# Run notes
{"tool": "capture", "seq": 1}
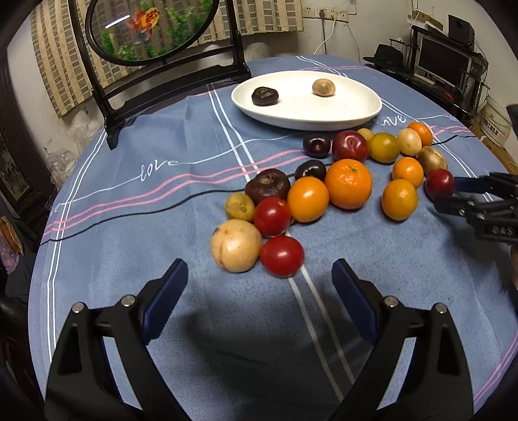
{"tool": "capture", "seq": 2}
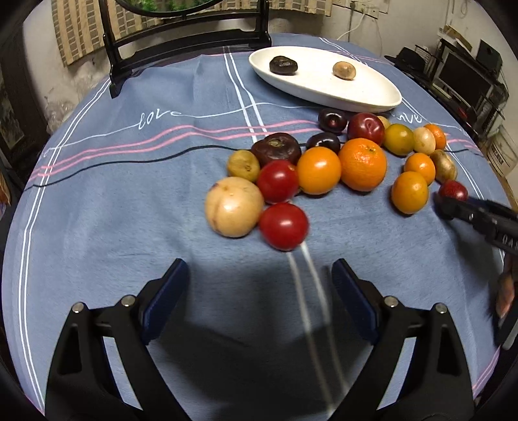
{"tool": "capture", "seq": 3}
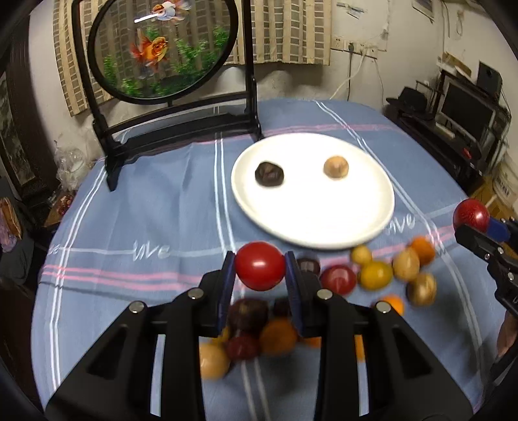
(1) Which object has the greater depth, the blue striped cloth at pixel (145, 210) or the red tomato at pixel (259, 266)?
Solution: the blue striped cloth
